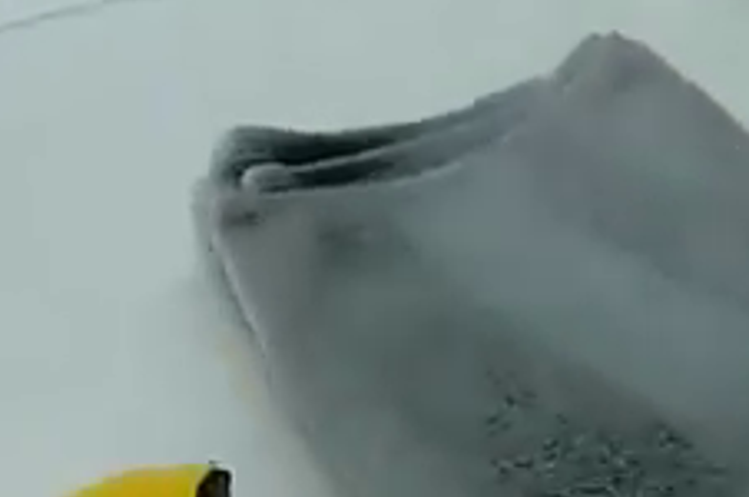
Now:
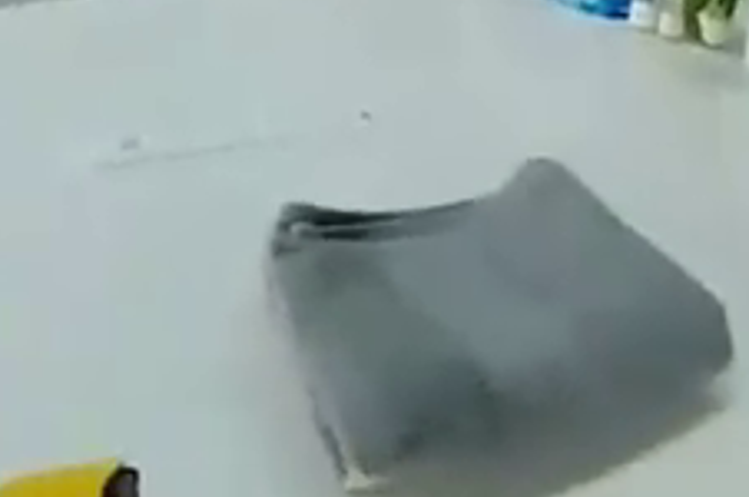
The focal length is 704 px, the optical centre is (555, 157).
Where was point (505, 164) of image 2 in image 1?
[408, 5]
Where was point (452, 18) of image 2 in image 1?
out of view
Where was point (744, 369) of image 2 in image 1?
out of view
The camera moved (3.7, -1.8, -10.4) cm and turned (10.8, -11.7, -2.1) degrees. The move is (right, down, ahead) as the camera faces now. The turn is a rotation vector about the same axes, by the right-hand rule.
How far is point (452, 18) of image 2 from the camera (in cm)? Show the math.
In image 1: out of view, so can't triangulate
Depth ≈ 91.0 cm
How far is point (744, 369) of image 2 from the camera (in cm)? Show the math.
In image 1: out of view, so can't triangulate
Depth ≈ 34.4 cm
